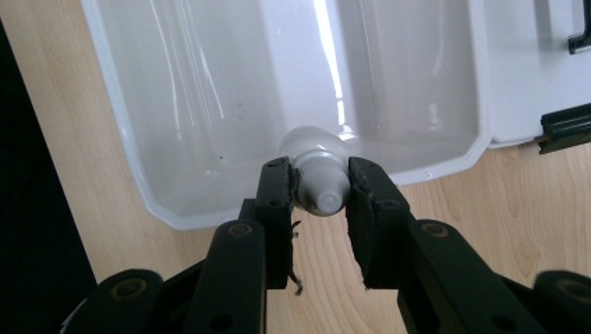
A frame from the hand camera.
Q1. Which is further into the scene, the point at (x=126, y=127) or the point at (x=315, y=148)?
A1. The point at (x=126, y=127)

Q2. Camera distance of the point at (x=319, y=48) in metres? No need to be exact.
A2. 0.26 meters

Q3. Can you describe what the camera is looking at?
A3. A black gripper is holding a rounded, pale grey and white object over the edge of a white plastic bin. The bin rests on a light wood-grain surface, and part of another white item with dark clips or handles is visible at the right. A dark area fills the left edge of the view.

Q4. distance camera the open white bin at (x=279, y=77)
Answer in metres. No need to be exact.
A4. 0.26 meters

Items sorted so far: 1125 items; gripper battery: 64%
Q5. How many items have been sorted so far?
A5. 1125 items

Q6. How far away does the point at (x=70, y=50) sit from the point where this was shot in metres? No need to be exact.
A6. 0.25 meters

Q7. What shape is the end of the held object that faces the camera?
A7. Round, tapering to a blunt tip

